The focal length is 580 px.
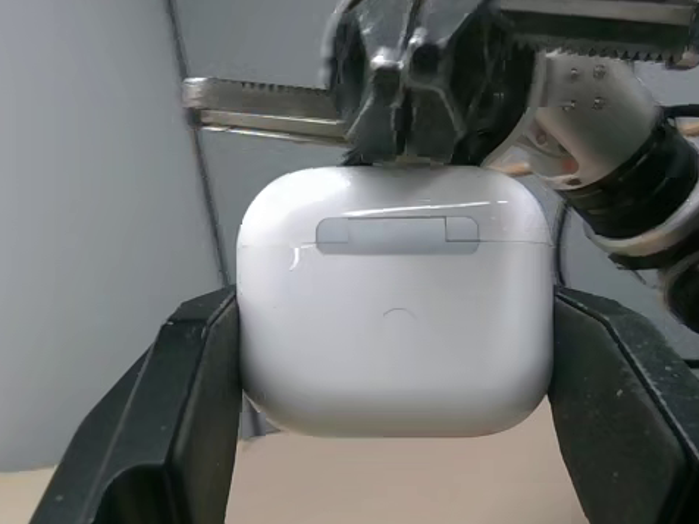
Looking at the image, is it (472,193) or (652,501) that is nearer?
(652,501)

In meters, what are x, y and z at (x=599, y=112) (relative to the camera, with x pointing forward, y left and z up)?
(0.239, -0.102, 0.061)

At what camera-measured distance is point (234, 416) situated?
88mm

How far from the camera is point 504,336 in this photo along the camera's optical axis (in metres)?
0.090

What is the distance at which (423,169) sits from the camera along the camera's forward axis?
0.098 meters

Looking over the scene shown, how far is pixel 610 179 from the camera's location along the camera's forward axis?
0.258 metres

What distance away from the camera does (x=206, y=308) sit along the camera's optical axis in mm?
89

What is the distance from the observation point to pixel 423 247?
0.093m

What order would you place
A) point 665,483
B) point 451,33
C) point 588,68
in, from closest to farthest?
point 665,483 → point 451,33 → point 588,68

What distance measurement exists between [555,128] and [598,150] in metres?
0.023

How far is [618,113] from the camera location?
24.1 centimetres

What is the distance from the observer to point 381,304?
0.092 m

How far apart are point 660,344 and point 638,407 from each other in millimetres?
11

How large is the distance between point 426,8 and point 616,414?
6.4cm

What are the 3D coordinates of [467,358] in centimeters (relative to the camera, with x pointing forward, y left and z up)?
(9.0, -1.8, -1.5)

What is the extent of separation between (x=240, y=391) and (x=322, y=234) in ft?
0.095

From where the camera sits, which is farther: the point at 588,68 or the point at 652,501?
the point at 588,68
